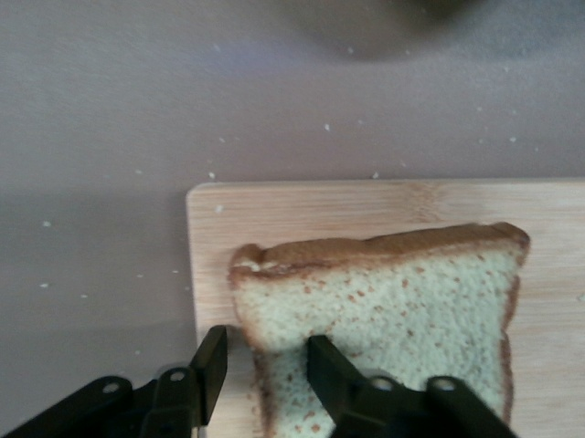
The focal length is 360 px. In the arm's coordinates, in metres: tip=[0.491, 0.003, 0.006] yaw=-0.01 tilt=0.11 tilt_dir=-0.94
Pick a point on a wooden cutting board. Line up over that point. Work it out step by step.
Wooden cutting board: pixel (215, 265)
Where the gripper would land: (271, 349)
Offset right in the image ~ -0.023 m
Offset up in the image ~ 0.042 m
Image right, in the arm's axes = (cos(yaw), sin(yaw)) = (cos(-0.01), sin(-0.01)) = (1.000, -0.010)
Image up, in the arm's axes = (-sin(yaw), cos(yaw)) = (0.010, 1.000)
Move = offset right * image right + offset up * image up = -0.023 * (1.000, -0.010) + 0.042 * (0.010, 1.000) = (-0.023, 0.042) m
Target = tip + move = (0.491, 0.003) + (-0.023, 0.042) = (0.468, 0.045) m
Length of the move = sqrt((-0.023)**2 + 0.042**2) = 0.048 m
Lined up already (within 0.02 m)? 0.048 >= 0.02, so no
